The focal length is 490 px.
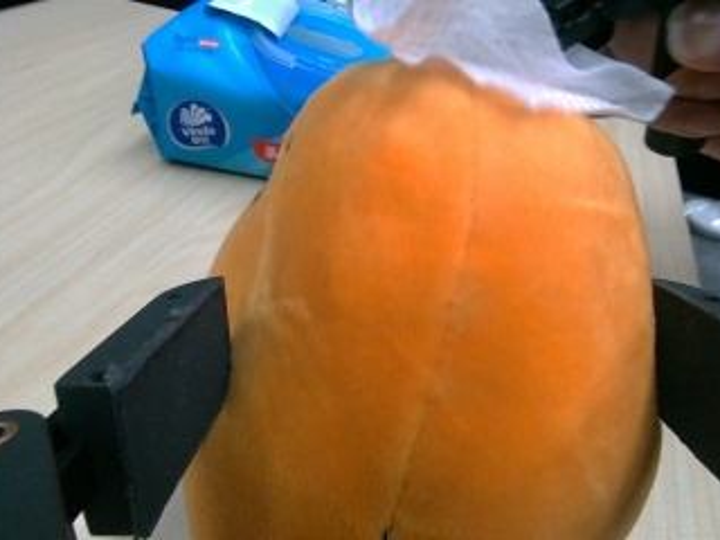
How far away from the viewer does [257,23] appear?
0.28 m

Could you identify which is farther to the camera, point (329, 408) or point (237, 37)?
point (237, 37)

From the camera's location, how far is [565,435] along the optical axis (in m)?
0.07

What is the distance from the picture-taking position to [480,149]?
0.246 feet

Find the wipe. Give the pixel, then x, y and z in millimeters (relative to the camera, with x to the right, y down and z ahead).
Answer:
(509, 52), at (25, -36, 80)

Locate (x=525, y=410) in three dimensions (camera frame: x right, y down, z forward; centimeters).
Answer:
(2.5, 2.1, 7.1)

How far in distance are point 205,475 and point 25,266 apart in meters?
0.19

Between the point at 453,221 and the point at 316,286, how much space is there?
0.077 ft

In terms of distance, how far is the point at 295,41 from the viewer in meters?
0.28

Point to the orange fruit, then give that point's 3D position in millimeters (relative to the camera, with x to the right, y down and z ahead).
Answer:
(430, 313), at (11, 7, 72)

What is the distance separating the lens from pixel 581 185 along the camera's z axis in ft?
0.25

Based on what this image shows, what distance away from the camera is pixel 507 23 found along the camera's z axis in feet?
0.26

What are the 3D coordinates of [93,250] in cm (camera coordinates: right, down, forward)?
(-12.7, -0.9, 24.1)

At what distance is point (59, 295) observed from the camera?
0.22m

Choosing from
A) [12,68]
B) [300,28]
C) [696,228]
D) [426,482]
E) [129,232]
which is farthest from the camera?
[696,228]

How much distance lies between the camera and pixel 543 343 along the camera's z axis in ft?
0.24

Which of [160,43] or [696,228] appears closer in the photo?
[160,43]

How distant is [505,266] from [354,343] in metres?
0.03

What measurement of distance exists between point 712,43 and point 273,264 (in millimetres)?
128
